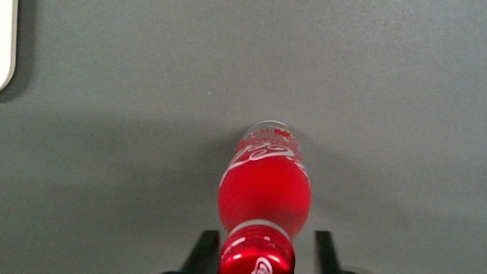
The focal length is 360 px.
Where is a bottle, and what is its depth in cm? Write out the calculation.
Position in the image: (265, 188)
Edge pixels: (220, 217), (306, 217)
Apparent size = 306 - 220 = 86 px
Actual size: about 4.3 cm
Distance = focal length * actual size / apparent size = 360 * 4.3 / 86 = 18.0 cm
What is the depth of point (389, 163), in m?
0.309
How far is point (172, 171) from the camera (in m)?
0.300
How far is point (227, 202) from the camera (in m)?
0.179
